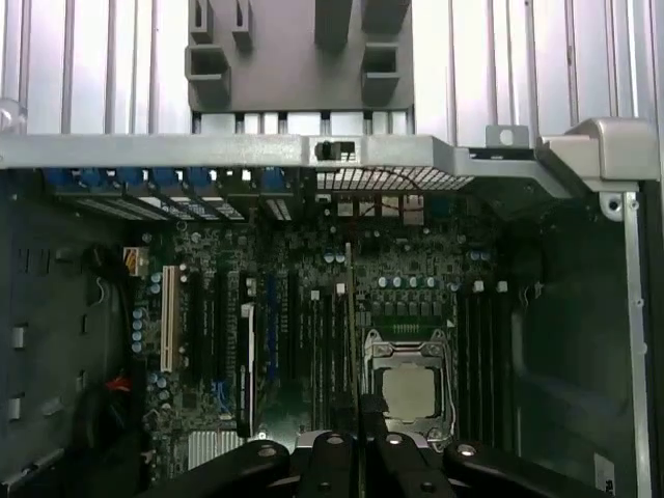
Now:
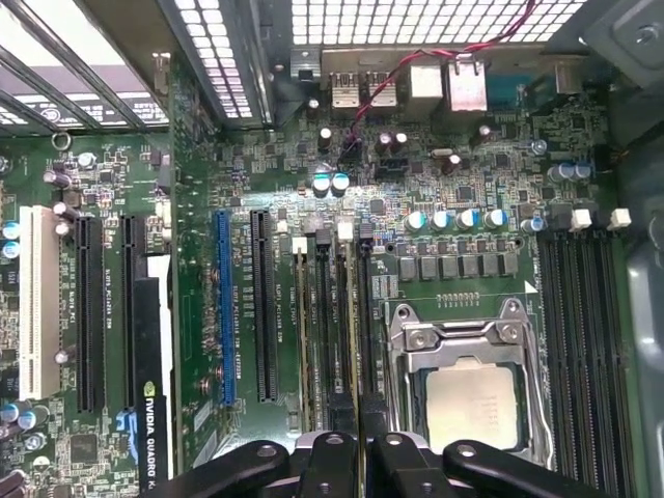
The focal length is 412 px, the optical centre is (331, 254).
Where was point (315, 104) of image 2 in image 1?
[328, 212]
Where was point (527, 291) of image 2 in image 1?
[448, 325]
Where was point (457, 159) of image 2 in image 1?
[408, 247]
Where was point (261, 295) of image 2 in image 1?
[292, 320]
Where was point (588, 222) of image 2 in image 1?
[482, 289]
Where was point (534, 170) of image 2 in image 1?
[458, 252]
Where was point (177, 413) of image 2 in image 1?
[255, 384]
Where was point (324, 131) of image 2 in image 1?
[332, 228]
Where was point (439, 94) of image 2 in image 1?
[397, 214]
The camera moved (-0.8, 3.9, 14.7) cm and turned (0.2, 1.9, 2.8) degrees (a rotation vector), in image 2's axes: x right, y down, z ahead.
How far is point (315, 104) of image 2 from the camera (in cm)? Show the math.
Match in image 1: (328, 212)
Lens distortion: small
Without the rotation = (328, 212) rotated by (-0.2, -1.9, -2.8) degrees = (312, 214)
Shift in y = 214 - 104 = 110 px
Pixels from centre = 214 - 254 = -40 px
Depth = (focal length * move down - pixels from centre * move ahead) / shift = (412 * 3.9 - (-40) * 14.7) / 110 = (1606.8 - (-588)) / 110 = 2194.8 / 110 = 20.0 cm
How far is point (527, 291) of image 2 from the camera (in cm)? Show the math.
Match in image 1: (448, 325)
Lens distortion: small
Without the rotation = (448, 325) rotated by (-0.2, -1.9, -2.8) degrees = (437, 320)
Shift in x = 437 - 527 = -90 px
Pixels from centre = 437 - 331 = 106 px
Depth = (focal length * move right - pixels from centre * move ahead) / shift = (412 * (-0.8) - 106 * 14.7) / (-90) = (-329.6 - 1558.2) / (-90) = -1887.8 / (-90) = 21.0 cm
